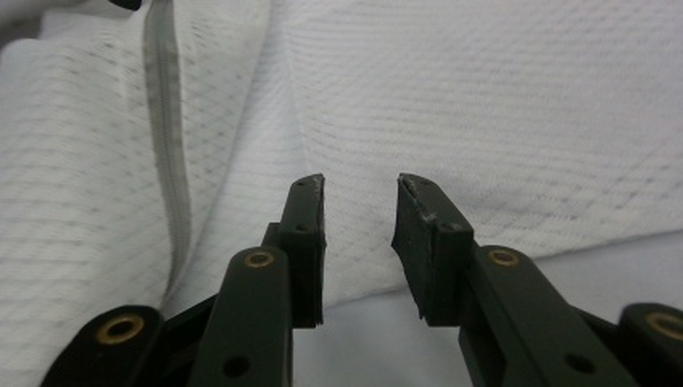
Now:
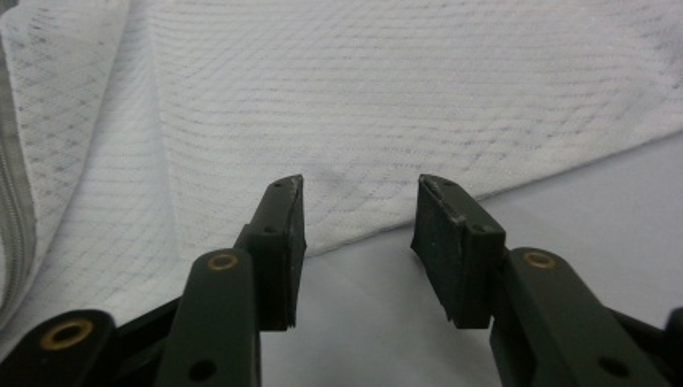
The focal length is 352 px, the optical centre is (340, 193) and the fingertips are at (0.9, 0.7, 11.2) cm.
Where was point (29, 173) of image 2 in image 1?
[188, 174]
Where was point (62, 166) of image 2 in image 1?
[211, 169]
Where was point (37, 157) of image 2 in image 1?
[194, 160]
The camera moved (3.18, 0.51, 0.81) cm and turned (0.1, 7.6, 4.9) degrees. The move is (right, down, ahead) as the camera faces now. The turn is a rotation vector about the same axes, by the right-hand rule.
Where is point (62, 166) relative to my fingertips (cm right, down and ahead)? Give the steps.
Match in image 1: (211, 169)
Lens distortion: small
With the camera's turn undone = (211, 169) rotated by (-0.1, -7.6, -4.9) degrees = (153, 182)
Disparity in x = 153 - 62 = 91 px
Pixels from centre = 153 - 340 = -187 px
Depth = (focal length * move right - pixels from centre * move ahead) / disparity = (352 * 3.18 - (-187) * 0.81) / 91 = (1119.36 - (-151.47)) / 91 = 1270.83 / 91 = 14.0 cm
Right of the camera = (x - centre x) * depth / focal length = (62 - 340) * 14.0 / 352 = -11.1 cm
Down from the camera = (y - centre y) * depth / focal length = (166 - 193) * 14.0 / 352 = -1.1 cm
Offset = (right, down, depth) - fingertips = (-11.1, -1.1, 14.0) - (0.9, 0.7, 11.2) = (-12.0, -1.8, 2.8) cm
Between the fingers? no
